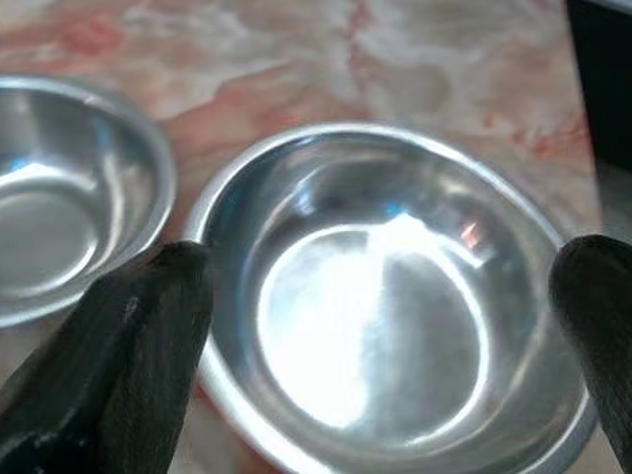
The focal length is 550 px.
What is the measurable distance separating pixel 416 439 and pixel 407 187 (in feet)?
0.38

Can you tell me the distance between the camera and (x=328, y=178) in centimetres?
25.8

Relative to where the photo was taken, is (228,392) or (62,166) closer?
(228,392)

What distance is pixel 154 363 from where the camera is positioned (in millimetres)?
73

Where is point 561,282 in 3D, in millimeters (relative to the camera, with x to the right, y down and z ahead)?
(46, 9, 100)

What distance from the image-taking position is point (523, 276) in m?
0.24

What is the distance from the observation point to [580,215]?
334 mm

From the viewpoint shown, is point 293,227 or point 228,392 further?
point 293,227

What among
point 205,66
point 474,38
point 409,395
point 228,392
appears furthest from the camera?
point 474,38

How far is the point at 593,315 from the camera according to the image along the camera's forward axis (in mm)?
86

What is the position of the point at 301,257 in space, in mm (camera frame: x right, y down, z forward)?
(-6, 10, 257)

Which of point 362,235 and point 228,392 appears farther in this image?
point 362,235

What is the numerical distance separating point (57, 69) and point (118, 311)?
0.940 feet

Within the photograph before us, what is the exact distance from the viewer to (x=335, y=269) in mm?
258

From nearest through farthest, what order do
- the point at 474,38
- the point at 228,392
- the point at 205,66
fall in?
the point at 228,392
the point at 205,66
the point at 474,38

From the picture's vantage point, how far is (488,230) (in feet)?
0.84

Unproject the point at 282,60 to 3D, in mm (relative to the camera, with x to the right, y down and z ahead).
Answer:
(-21, -117, 363)

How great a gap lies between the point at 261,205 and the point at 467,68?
0.829 feet

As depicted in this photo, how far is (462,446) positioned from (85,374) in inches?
7.26

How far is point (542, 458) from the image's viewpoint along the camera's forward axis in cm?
18.0

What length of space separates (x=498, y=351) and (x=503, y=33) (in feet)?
1.08

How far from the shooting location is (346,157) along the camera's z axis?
25.9 cm

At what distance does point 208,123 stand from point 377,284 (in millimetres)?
133
